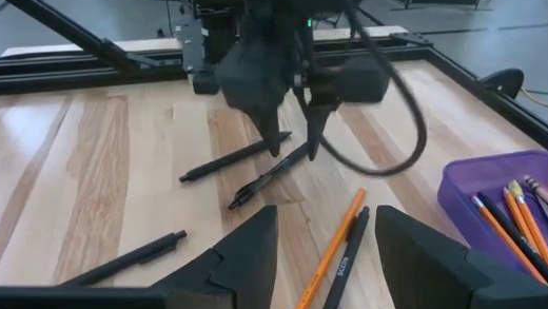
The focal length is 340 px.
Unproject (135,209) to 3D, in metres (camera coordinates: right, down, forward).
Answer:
(-0.130, 0.052, 0.331)

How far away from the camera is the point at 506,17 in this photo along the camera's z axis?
11.922ft

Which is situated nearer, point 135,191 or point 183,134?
point 135,191

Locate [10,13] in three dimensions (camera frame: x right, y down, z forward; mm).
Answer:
(-2432, -1305, 3329)

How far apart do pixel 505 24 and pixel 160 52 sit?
4035mm

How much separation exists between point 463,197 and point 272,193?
0.177 m

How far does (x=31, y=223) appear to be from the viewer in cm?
31.8

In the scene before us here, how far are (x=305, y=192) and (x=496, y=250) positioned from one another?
0.570 ft

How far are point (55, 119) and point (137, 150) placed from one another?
137mm

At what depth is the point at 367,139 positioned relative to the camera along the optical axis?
41.9 centimetres

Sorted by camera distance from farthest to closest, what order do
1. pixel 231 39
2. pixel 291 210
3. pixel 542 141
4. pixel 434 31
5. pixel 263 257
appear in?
1. pixel 434 31
2. pixel 231 39
3. pixel 542 141
4. pixel 291 210
5. pixel 263 257

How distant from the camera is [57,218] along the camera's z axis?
322 millimetres

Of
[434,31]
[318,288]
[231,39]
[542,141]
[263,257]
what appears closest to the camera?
[263,257]

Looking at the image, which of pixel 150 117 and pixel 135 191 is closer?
pixel 135 191

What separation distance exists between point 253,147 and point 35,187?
0.731 ft

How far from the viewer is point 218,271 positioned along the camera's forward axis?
0.211ft

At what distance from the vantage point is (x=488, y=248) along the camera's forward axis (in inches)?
10.42

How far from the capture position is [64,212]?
1.076 feet

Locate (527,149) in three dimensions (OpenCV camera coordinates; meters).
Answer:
(0.317, -0.007, 0.406)

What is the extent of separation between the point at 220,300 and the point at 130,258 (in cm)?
26.0

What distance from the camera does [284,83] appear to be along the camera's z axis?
264 mm

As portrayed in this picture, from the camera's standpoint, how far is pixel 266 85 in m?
0.255

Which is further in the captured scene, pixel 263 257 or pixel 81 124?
pixel 81 124
